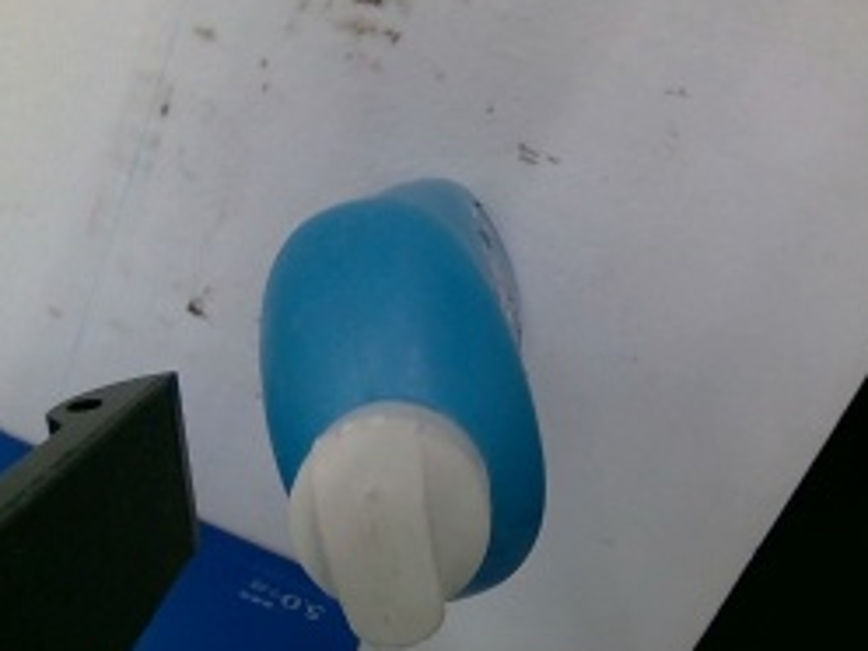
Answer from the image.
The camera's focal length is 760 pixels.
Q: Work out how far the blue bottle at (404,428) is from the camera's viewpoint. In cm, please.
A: 12.5
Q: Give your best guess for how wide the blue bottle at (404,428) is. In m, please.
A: 0.050
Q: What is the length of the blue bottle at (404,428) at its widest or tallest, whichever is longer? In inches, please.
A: 3.2
